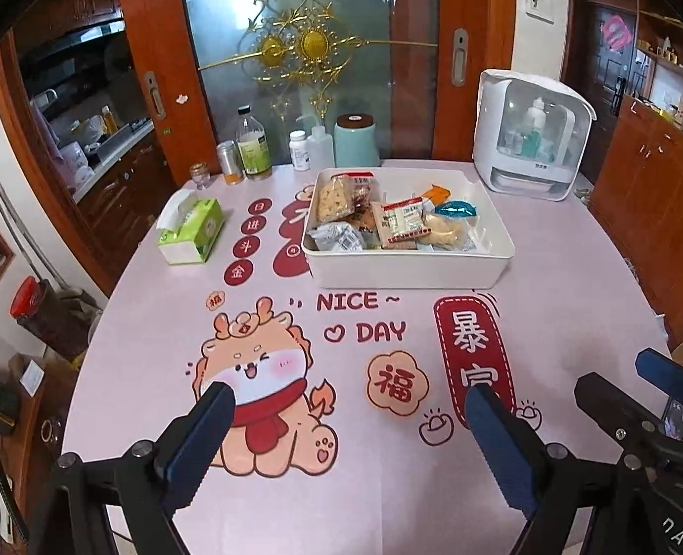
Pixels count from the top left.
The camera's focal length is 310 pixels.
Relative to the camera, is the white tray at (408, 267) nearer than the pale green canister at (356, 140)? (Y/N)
Y.
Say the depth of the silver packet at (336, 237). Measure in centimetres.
46.4 centimetres.
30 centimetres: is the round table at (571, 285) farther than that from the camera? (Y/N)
Y.
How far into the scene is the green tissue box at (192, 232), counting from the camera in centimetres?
51.8 centimetres.
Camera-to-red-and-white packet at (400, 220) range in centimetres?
49.4 centimetres.
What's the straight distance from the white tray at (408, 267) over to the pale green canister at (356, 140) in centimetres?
38.2 centimetres.
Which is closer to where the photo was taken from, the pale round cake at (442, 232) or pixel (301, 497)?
Pixel (301, 497).
